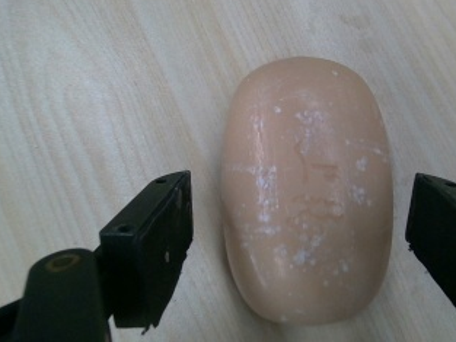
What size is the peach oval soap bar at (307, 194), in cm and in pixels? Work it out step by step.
Actual span ≈ 8.8 cm
Edges: (307, 58), (307, 323)
Span in pixels = 323 − 58 = 265 px
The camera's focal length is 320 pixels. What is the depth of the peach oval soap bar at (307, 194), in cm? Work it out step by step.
Distance from the camera = focal length × actual span ÷ span in pixels = 320 × 8.8 ÷ 265 = 10.6 cm
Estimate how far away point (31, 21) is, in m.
0.124
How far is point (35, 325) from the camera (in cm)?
4.8
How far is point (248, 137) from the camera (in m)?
0.102
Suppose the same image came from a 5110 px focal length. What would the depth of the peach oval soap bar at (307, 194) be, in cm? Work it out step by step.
Distance from the camera = focal length × actual span ÷ span in pixels = 5110 × 8.8 ÷ 265 = 169.7 cm
